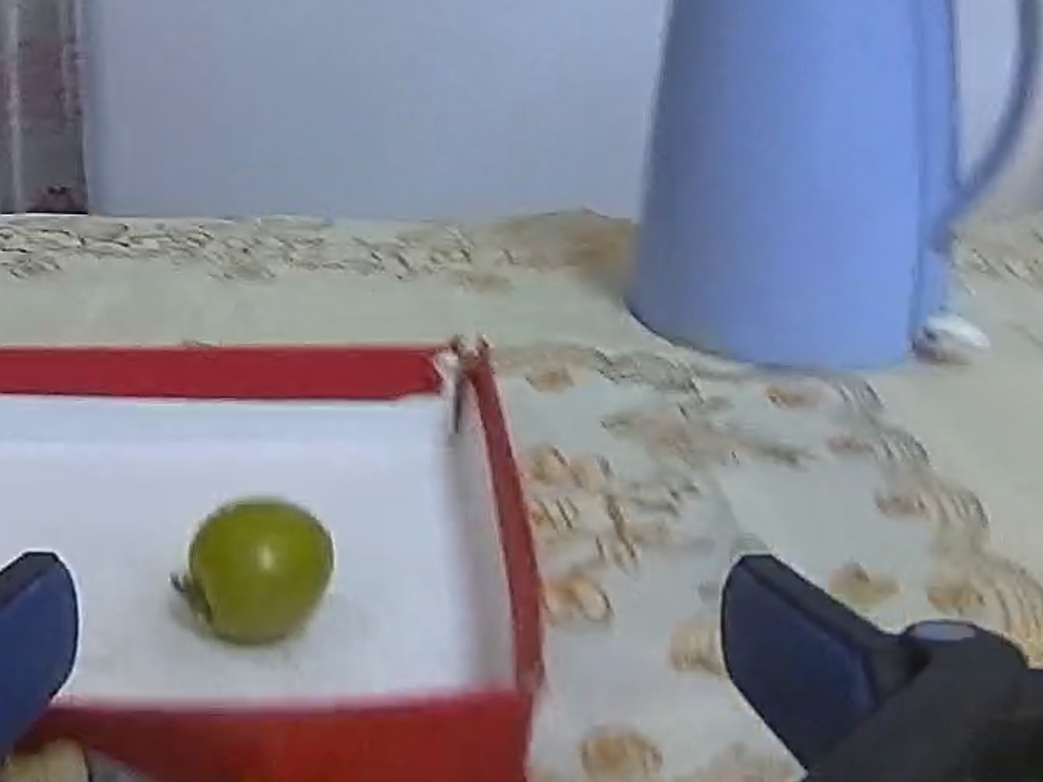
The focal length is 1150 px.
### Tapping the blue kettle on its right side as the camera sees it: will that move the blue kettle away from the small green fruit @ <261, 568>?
no

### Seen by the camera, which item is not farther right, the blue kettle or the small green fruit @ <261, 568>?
the small green fruit

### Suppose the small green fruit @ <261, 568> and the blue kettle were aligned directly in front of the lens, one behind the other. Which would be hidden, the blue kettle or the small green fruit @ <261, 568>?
the blue kettle

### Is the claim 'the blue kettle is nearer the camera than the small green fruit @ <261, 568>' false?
yes

